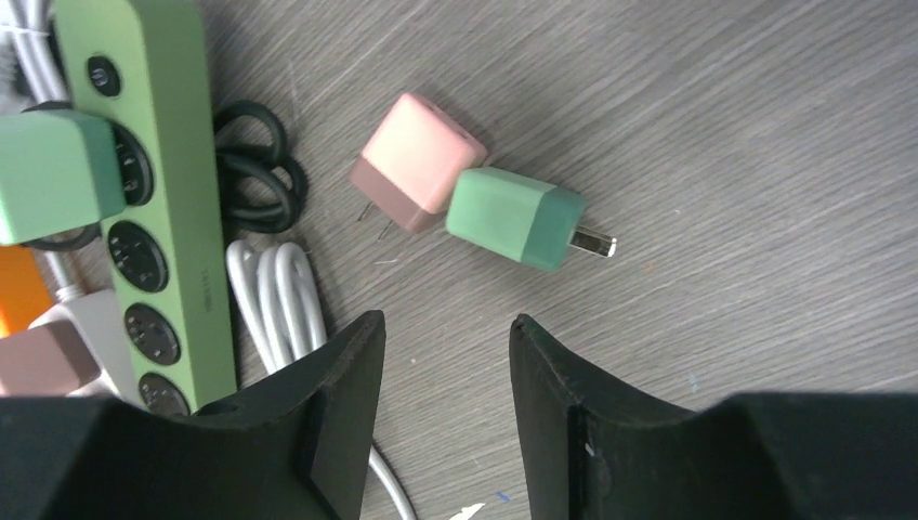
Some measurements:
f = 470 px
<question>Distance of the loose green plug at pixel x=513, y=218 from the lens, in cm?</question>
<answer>16.7 centimetres</answer>
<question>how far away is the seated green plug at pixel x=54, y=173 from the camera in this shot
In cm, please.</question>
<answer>17.0 centimetres</answer>
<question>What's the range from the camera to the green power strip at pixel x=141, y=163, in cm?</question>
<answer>19.0 centimetres</answer>
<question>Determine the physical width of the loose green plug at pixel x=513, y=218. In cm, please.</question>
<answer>3.0 centimetres</answer>
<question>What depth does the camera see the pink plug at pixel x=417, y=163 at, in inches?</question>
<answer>7.4 inches</answer>
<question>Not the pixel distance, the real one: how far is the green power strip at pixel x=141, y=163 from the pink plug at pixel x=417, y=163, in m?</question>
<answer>0.114 metres</answer>
